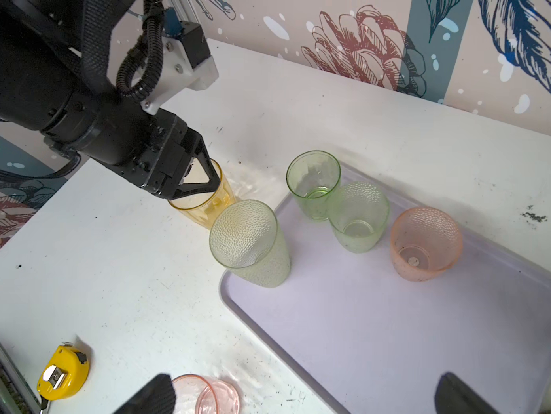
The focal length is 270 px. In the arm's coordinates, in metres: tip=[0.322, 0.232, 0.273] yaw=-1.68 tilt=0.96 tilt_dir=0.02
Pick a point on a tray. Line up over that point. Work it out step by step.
Tray: pixel (368, 332)
Spot straight below the gripper: (342, 382)
Gap right in the image ≈ 0.037 m
Gap up in the image ≈ 0.052 m
Image right, in the arm's axes = (cos(yaw), sin(yaw)) = (cos(-1.68), sin(-1.68)) = (-0.109, -0.994)
Image up, in the arm's axes = (-sin(yaw), cos(yaw)) = (0.994, -0.109)
Move = gap right × image right + gap up × image up = 0.037 × (-0.109, -0.994) + 0.052 × (0.994, -0.109) = (0.048, -0.042) m
New position = tip + move = (0.322, 0.232) + (0.048, -0.042) = (0.370, 0.190) m
Length of the move = √(0.048² + (-0.042)²) = 0.064 m
Lined up already (within 0.02 m)? 0.064 ≥ 0.02, so no
